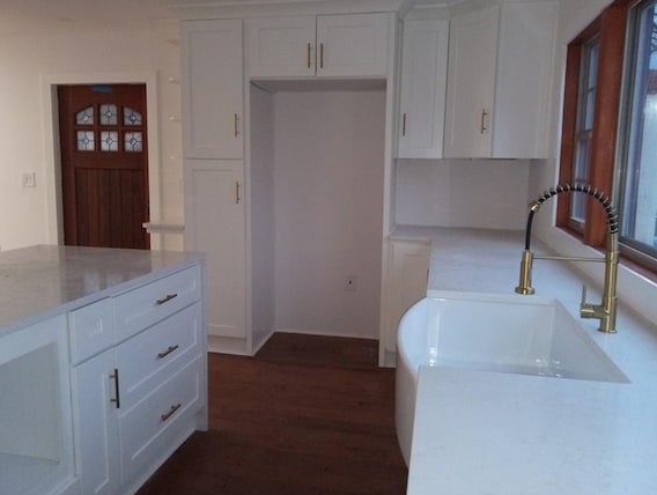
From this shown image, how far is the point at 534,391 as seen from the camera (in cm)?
90

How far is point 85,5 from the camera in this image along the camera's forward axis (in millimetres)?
3181

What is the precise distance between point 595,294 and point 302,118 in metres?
2.43

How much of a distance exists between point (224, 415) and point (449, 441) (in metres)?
2.07

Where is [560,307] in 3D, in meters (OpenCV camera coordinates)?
(0.69, 0.18, 1.58)

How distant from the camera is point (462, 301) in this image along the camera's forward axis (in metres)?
1.71

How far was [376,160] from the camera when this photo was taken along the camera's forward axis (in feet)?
11.9

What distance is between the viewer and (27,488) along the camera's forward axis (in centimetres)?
143

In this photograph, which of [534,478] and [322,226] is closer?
[534,478]

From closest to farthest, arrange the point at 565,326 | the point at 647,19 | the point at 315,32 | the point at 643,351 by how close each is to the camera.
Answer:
the point at 643,351 < the point at 565,326 < the point at 647,19 < the point at 315,32

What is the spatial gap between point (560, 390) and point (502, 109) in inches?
95.9

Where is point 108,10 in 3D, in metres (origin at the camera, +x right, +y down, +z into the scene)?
(-1.40, -1.51, 3.29)

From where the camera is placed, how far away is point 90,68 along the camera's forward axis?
386 cm

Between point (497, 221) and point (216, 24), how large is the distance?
221 centimetres

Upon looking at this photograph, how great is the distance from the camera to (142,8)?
3.23 metres

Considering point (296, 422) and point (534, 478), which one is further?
point (296, 422)

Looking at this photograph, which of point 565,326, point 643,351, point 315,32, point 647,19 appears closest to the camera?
point 643,351

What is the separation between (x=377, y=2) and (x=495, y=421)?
270cm

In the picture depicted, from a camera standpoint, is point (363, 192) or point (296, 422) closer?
point (296, 422)

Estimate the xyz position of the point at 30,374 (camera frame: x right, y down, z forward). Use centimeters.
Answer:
(-87, 37, 151)

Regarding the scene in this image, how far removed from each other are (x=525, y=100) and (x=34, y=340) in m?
2.73

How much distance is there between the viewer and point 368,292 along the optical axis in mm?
3792

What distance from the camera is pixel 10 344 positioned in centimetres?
128
